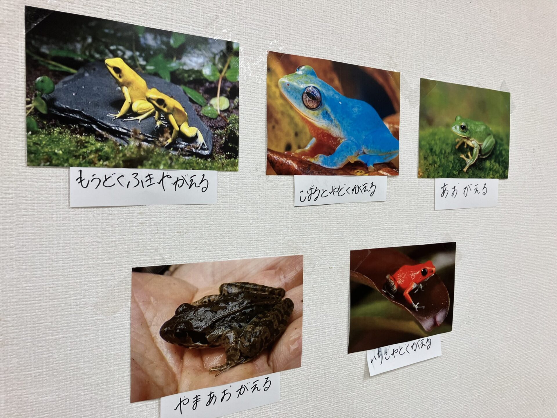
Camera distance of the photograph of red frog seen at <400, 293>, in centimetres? ~46.5 centimetres.
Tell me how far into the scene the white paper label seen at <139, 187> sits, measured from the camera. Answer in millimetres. ~350 millimetres.
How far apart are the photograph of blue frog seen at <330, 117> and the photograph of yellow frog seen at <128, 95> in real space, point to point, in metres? ~0.180 metres.
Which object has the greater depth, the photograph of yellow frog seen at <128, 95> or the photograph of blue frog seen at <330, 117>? The photograph of blue frog.
